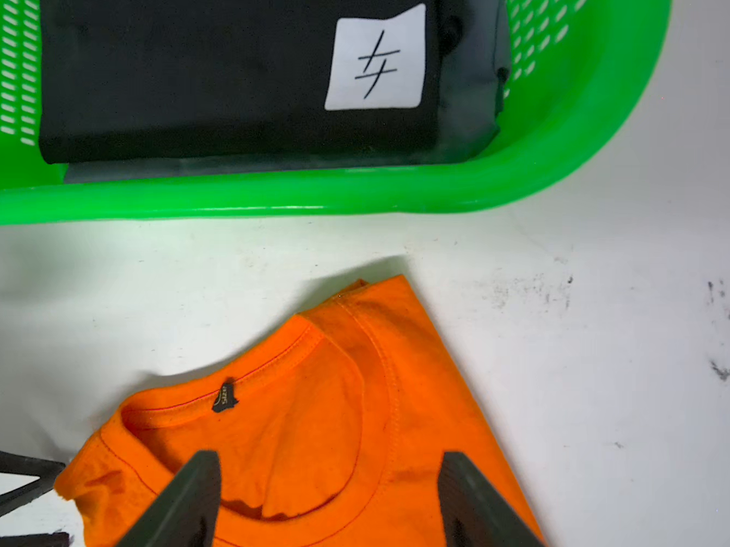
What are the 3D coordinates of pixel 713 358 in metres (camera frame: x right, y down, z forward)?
(0.173, 0.039, 0.209)

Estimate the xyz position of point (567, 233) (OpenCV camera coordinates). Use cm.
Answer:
(10.9, -2.1, 21.5)

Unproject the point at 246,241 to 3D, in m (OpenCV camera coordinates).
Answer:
(-0.078, -0.020, 0.233)

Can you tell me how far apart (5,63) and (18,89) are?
0.015 meters

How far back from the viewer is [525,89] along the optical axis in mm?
170

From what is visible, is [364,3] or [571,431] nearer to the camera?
[364,3]

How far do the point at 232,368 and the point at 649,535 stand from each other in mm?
239

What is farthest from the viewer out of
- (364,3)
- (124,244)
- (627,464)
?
(124,244)

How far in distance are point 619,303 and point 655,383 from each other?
0.136 feet

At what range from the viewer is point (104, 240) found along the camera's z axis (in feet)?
0.798

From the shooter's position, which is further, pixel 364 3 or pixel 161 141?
pixel 161 141

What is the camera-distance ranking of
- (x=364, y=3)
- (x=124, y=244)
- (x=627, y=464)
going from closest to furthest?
(x=364, y=3) < (x=627, y=464) < (x=124, y=244)

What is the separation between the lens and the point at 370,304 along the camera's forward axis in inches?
8.36

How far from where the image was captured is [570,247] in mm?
215

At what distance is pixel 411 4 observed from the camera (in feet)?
0.612

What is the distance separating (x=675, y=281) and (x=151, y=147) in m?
0.310

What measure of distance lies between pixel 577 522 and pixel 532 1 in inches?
9.53

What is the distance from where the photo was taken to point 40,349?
249mm

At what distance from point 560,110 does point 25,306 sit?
354mm

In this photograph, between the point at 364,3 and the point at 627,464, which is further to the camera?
the point at 627,464

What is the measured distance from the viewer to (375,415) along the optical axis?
0.210 meters

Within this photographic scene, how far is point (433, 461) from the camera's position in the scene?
208 millimetres

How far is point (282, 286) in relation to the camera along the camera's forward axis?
23.1 centimetres
